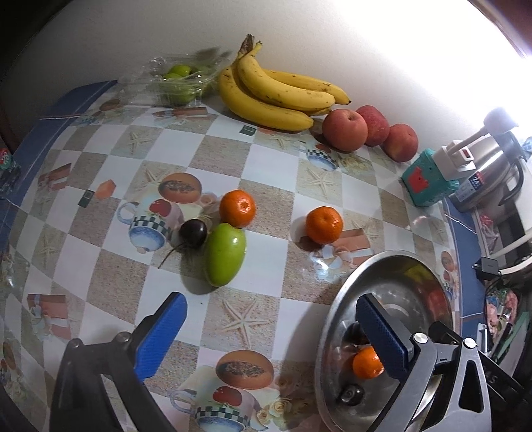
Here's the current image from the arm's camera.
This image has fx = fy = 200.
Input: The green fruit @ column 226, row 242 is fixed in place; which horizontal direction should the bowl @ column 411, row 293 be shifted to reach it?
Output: left
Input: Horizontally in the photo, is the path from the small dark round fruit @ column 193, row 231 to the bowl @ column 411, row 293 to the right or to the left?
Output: right
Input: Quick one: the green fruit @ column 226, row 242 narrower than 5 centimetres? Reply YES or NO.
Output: YES
